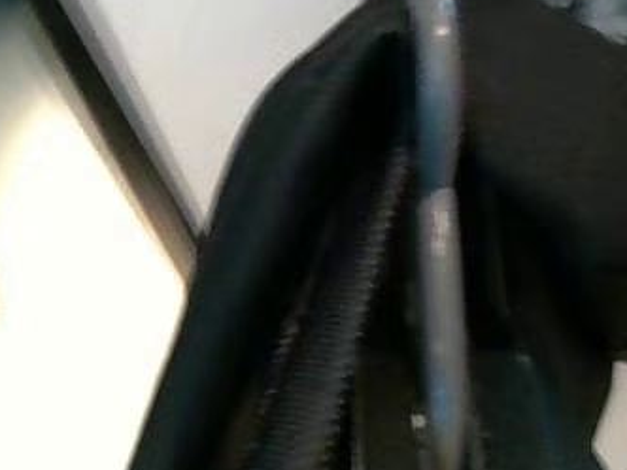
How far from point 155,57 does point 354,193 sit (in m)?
0.903

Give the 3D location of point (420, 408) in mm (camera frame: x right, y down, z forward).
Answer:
(10, 16, 73)

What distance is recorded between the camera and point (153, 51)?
936 mm

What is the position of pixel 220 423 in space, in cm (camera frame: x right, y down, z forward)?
(-0.9, 1.8, 7.4)

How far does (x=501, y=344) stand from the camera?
8.5 centimetres

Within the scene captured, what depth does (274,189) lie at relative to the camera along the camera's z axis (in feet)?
0.270

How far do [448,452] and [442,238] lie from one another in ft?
0.071

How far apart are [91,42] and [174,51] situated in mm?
103

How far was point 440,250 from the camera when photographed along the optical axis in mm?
79

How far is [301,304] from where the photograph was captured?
0.078 meters

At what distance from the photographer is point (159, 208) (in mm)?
1025

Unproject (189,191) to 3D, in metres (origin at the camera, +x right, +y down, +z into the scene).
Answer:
(-0.164, -0.059, 1.025)

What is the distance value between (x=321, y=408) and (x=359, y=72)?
3.8 centimetres

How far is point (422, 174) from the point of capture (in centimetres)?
8.4

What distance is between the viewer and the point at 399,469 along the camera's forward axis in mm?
68

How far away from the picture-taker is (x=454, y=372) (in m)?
0.073
